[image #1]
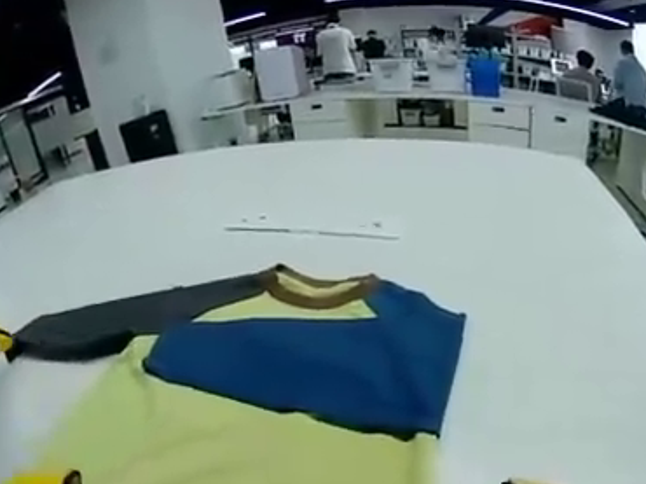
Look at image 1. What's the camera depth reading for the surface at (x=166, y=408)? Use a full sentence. Along the camera's viewing axis, the surface at (x=166, y=408) is 28.9 centimeters out.
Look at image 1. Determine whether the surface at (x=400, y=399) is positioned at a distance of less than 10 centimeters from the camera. nope
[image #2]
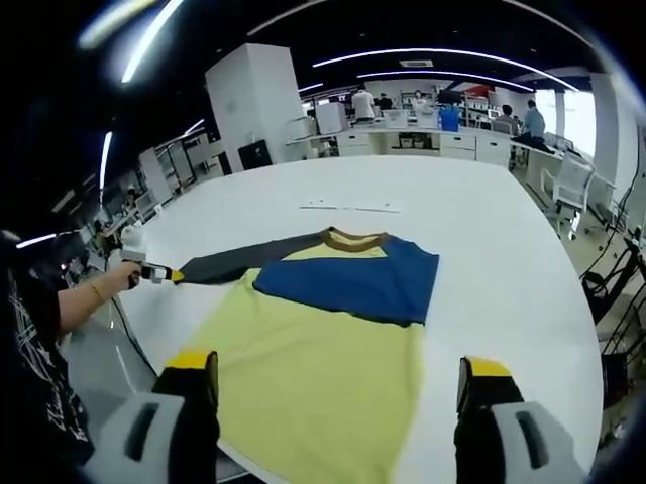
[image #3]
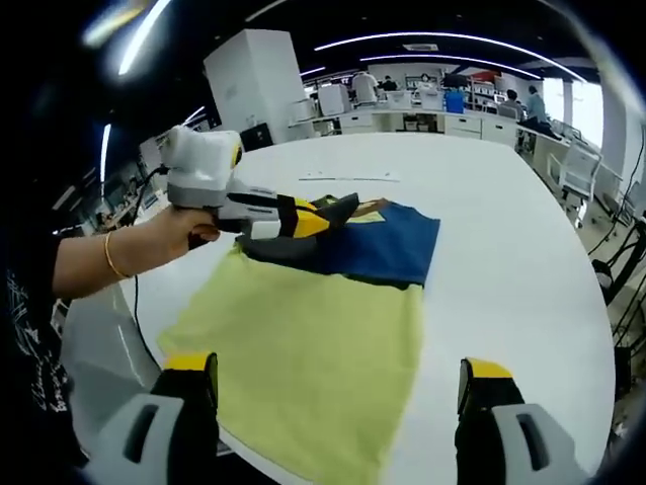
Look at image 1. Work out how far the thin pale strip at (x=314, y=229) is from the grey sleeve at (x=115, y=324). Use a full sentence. The Euclidean distance from the thin pale strip at (x=314, y=229) to the grey sleeve at (x=115, y=324) measures 32.5 centimeters.
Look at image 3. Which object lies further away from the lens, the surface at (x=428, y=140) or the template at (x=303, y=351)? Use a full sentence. Depth comparison of the surface at (x=428, y=140) and the template at (x=303, y=351): the farther is the surface at (x=428, y=140).
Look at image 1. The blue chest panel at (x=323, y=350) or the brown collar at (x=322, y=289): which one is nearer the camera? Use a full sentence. In the depth comparison of the blue chest panel at (x=323, y=350) and the brown collar at (x=322, y=289), the closer one is the blue chest panel.
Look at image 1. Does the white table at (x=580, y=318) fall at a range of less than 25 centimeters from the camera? nope
